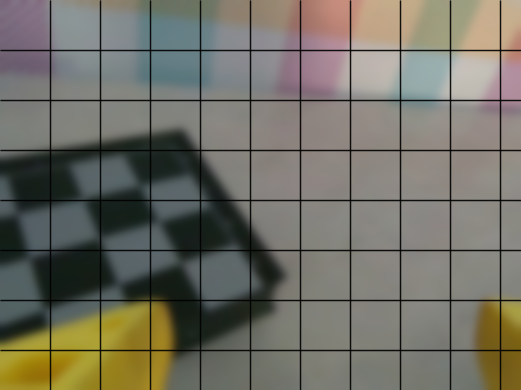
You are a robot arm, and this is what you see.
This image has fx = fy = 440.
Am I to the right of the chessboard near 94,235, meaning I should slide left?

Yep

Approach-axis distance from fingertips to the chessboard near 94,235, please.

168mm

